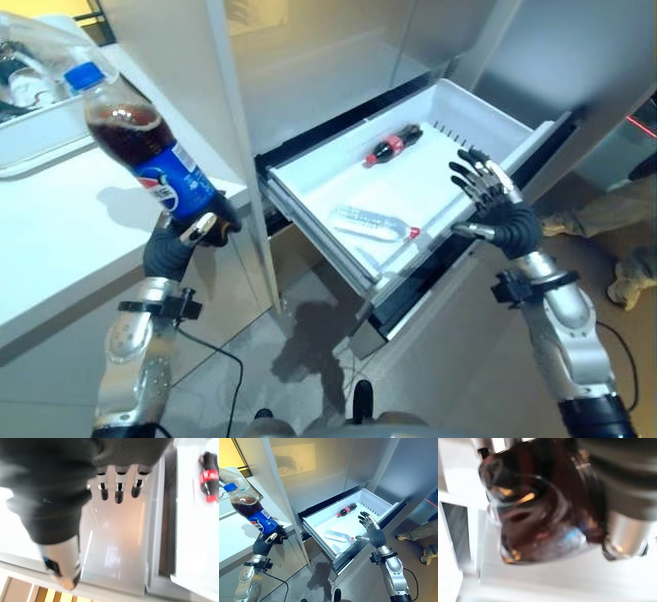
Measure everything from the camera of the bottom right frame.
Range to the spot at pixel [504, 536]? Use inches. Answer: about 3.7 in
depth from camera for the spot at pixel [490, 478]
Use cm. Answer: about 9.0 cm
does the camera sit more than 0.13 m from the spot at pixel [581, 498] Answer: no
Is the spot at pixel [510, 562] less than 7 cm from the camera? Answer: no
